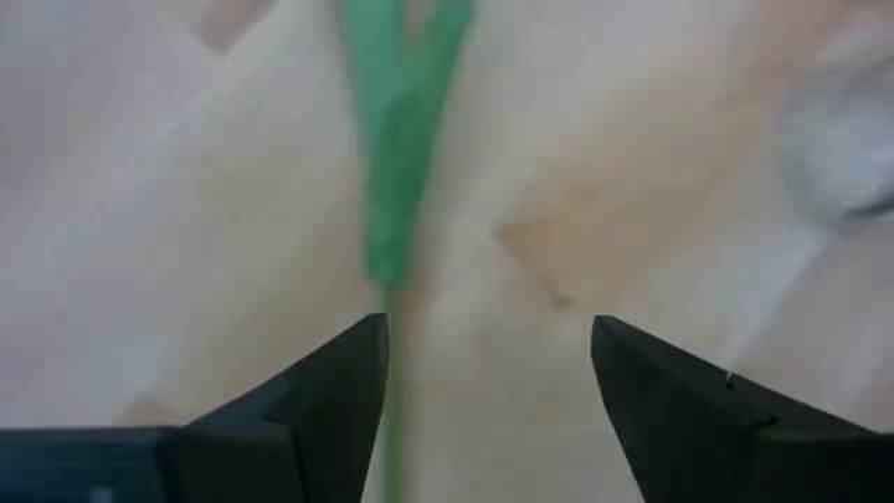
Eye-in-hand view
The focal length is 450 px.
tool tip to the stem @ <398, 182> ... 6 cm.
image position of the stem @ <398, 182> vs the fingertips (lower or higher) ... Higher.
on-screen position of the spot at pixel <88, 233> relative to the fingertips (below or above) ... Above.
